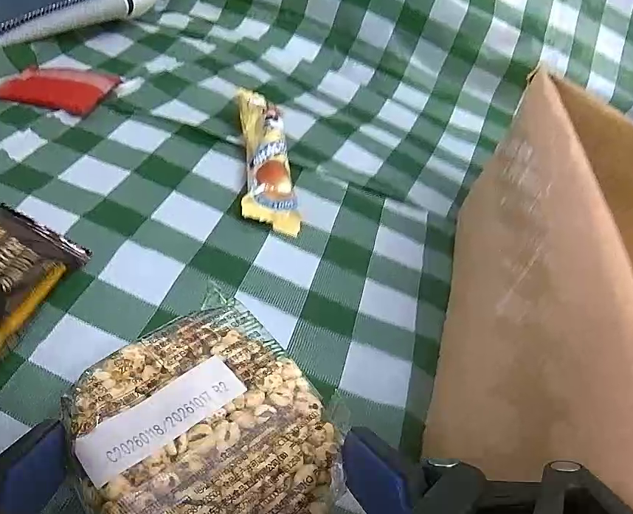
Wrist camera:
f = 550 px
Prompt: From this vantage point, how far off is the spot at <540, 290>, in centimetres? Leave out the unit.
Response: 19

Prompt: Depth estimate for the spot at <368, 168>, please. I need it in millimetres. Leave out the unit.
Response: 418

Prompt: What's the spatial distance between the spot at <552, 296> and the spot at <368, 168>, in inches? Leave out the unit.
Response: 10

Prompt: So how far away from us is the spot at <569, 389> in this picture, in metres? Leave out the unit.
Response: 0.14

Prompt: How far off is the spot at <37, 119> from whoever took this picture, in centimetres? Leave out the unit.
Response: 33

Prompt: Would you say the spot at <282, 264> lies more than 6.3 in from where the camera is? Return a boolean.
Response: True

